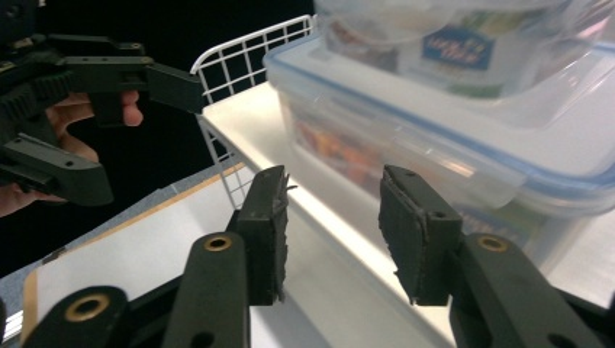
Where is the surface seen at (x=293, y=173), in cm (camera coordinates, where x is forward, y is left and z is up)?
(21.8, 0.9, 0.0)

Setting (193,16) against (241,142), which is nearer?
(241,142)

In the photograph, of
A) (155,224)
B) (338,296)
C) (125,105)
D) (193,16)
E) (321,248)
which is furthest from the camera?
(193,16)

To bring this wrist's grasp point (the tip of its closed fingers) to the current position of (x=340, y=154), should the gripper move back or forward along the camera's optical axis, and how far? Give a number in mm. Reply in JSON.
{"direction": "forward", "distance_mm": 75}

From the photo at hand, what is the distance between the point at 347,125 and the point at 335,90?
0.061ft

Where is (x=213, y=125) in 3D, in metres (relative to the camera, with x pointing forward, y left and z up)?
(0.281, 0.083, 0.043)

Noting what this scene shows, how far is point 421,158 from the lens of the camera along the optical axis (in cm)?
13.2

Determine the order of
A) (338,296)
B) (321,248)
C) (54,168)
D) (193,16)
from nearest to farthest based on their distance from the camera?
(54,168) → (338,296) → (321,248) → (193,16)

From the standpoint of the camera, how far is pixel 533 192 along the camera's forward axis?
10.5 centimetres

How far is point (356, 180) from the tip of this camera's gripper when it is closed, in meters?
0.08

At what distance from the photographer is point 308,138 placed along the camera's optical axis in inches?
8.35

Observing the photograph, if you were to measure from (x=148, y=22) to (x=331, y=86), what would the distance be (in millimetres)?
1011

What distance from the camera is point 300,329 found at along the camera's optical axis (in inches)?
13.25

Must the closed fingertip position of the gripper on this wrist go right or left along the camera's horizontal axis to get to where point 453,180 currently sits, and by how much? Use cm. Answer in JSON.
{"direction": "right", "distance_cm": 4.9}

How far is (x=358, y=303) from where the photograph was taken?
0.34 metres

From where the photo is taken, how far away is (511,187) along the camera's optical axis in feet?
0.35

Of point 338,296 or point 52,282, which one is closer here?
point 338,296

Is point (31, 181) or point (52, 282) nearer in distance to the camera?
point (31, 181)

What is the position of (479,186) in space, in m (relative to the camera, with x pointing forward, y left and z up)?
(0.115, -0.063, -0.005)

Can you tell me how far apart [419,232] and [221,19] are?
1197 millimetres

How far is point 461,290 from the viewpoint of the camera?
0.07 meters

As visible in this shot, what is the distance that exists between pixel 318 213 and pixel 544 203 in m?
0.11

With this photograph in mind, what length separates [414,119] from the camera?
0.13 metres

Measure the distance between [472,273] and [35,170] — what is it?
16.6 cm

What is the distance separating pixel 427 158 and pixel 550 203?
0.142 ft

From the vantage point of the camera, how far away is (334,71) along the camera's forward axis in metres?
0.17

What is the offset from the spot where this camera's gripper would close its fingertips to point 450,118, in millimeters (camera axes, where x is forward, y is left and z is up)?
(18, -51, 30)
